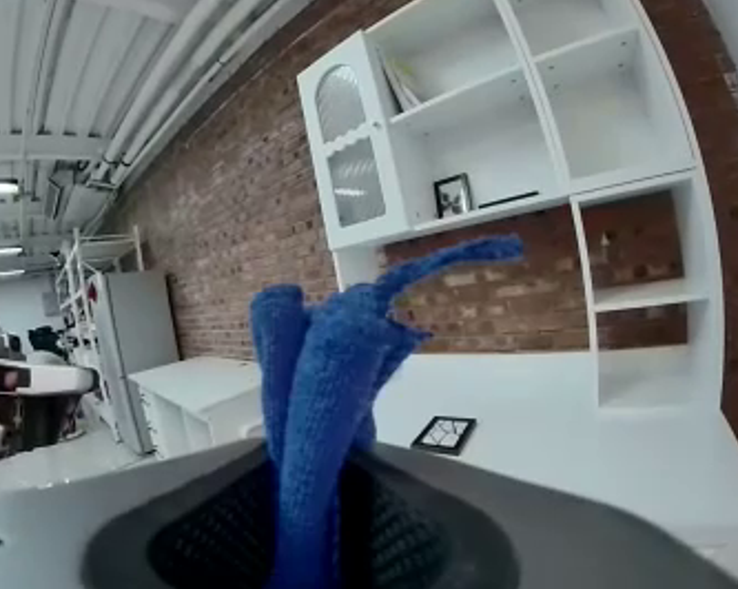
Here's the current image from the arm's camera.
<question>What depth would a depth sensor at the camera report for the cloth located at (311, 441)? Round it. Spell it out.</question>
<answer>seven centimetres</answer>
<question>I want to know how far the surface at (38, 477) is from the camera. Round it. Spell it out.</question>
<answer>one hundred sixty-eight centimetres</answer>
<question>please estimate depth for the surface at (247, 324)
Round it. Spell it out.</question>
<answer>one hundred ninety-two centimetres</answer>
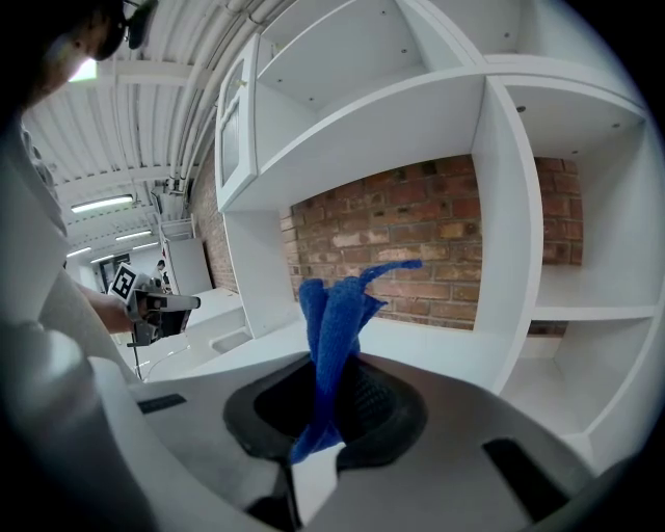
<question>What depth would a depth sensor at the camera report for the surface at (283, 229)? Round it. Spell it out.</question>
<answer>seventy-seven centimetres</answer>
<question>I want to know how far the surface at (319, 240) is from the camera. Round it. Spell it out.</question>
<answer>sixty-four centimetres</answer>
<question>please estimate depth for the surface at (247, 290)
Round it. Spell it out.</question>
<answer>fifty-five centimetres</answer>
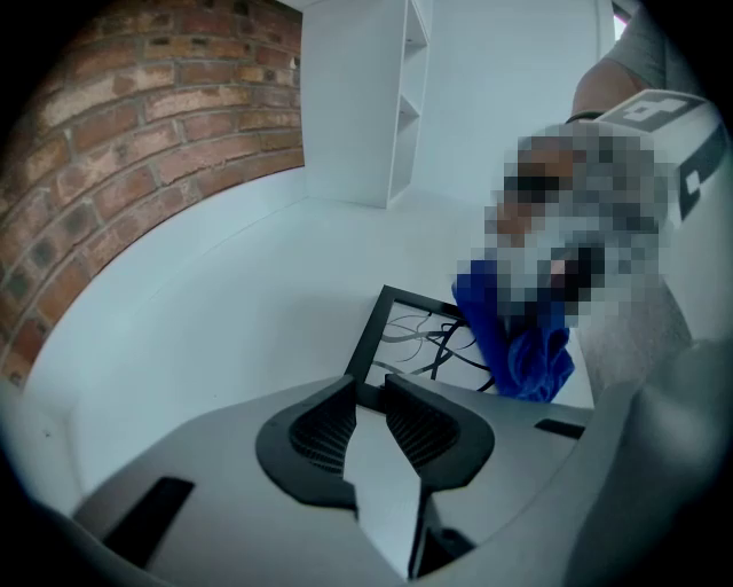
<question>What depth would a depth sensor at the camera report for the blue cloth located at (515, 344)? Round it. Spell it out.</question>
<answer>nine centimetres</answer>
<question>I want to know how far the surface at (494, 318) is from the camera. Round it. Spell it out.</question>
<answer>twelve centimetres</answer>
<question>please estimate depth for the surface at (422, 299)
Round it. Spell it out.</question>
<answer>seventeen centimetres</answer>
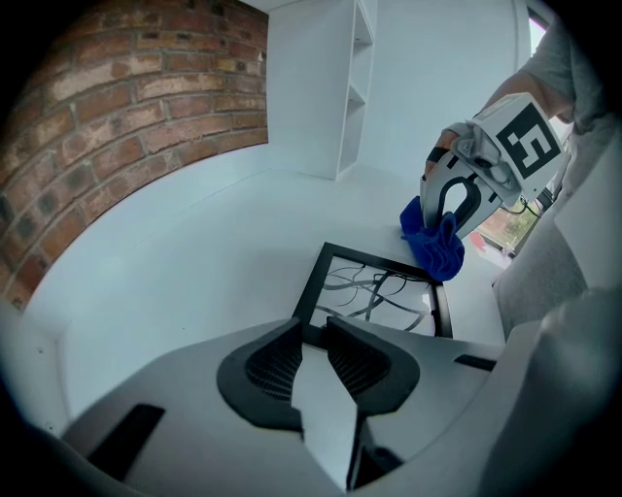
<question>What depth would a depth sensor at the camera report for the surface at (204, 176)? Round it. Spell it out.</question>
<answer>twenty-six centimetres</answer>
<question>I want to know how far the surface at (413, 176) is from the camera. Round it. Spell it out.</question>
<answer>forty-six centimetres</answer>
<question>please estimate depth for the surface at (409, 309)
Round it. Spell it out.</question>
<answer>thirteen centimetres</answer>
